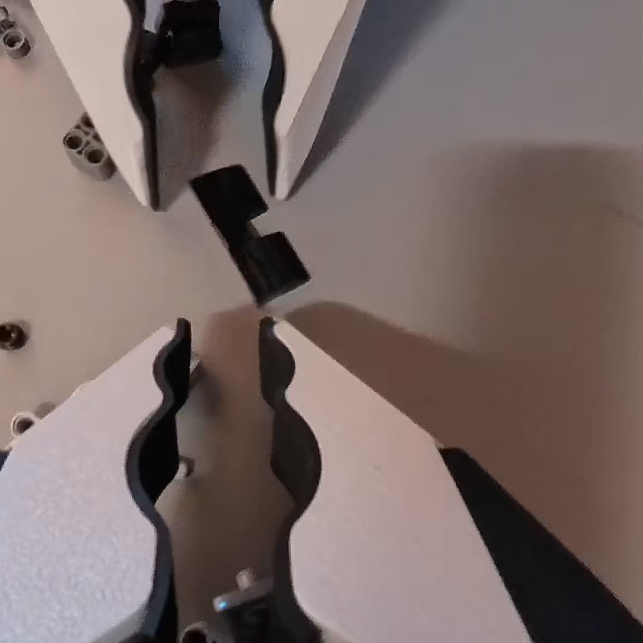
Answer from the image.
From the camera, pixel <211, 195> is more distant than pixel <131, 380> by 7.5cm.
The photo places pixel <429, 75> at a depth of 20.0cm.
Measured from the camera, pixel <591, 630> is 7.0cm away.
